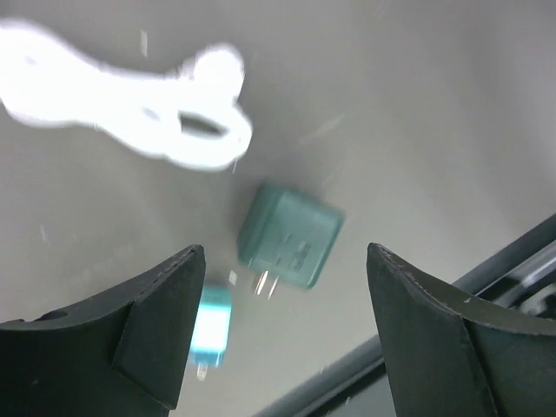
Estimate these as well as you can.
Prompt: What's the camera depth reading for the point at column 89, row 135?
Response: 0.246 m.

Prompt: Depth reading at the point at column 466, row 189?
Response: 0.304 m.

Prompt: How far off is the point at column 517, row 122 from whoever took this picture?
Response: 0.304 m.

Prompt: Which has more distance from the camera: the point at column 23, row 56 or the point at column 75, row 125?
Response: The point at column 75, row 125.

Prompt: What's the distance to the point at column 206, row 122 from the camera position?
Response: 0.252 m.

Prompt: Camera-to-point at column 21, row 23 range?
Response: 0.229 m.

